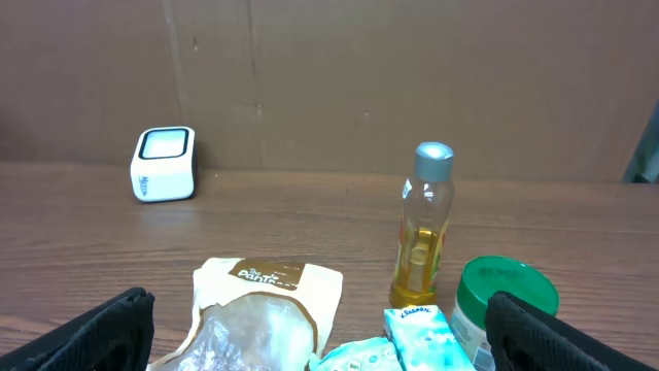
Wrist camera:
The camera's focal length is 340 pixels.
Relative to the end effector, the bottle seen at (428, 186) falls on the right.
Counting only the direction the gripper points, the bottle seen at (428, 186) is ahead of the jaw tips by 18cm.
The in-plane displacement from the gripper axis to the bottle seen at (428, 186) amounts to 8cm right and 5cm down.
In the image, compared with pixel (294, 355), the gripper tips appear higher.
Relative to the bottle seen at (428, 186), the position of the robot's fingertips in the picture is lower.
